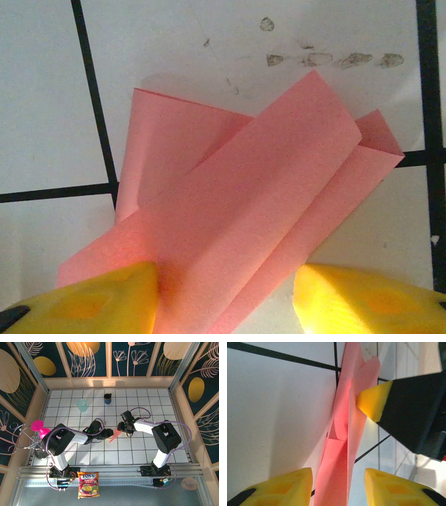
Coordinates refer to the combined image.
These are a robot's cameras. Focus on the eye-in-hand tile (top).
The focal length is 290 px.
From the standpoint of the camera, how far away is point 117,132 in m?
0.101

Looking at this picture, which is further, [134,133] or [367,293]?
[134,133]

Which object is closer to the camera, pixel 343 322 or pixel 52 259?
pixel 343 322

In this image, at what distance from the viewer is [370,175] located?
0.248 feet

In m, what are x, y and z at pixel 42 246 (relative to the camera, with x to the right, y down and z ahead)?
(-0.078, 0.034, 0.123)

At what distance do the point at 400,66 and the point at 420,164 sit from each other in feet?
0.083

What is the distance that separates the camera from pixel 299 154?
2.88 inches

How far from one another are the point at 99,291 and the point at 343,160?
69mm

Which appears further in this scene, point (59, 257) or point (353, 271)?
point (59, 257)

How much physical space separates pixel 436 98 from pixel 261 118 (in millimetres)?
43

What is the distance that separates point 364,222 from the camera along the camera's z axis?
0.081 meters

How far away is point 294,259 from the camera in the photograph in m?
0.086

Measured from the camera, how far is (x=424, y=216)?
0.076 meters

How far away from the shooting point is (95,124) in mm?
103

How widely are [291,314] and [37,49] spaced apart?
12.9 cm

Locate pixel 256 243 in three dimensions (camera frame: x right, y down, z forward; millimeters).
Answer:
(9, 21, 79)

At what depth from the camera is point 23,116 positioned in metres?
0.113

